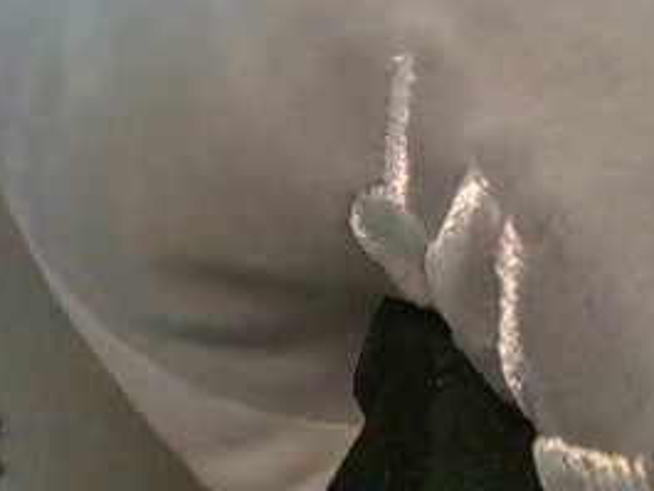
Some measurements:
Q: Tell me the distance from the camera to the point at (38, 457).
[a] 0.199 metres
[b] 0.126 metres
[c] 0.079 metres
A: [a]
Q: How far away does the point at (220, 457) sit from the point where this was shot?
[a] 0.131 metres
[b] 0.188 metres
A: [a]
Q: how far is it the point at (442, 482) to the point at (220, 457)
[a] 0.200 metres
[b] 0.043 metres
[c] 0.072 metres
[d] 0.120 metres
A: [c]
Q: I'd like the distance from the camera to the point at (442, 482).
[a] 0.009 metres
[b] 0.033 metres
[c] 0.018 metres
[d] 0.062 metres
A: [d]
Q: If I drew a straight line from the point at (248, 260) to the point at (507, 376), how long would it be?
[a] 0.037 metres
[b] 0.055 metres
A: [a]
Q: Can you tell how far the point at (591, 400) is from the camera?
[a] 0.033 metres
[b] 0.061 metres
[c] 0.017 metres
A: [b]
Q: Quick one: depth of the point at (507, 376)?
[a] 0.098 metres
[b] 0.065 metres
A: [b]
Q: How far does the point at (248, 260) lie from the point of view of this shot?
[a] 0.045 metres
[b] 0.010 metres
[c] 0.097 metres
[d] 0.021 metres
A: [c]
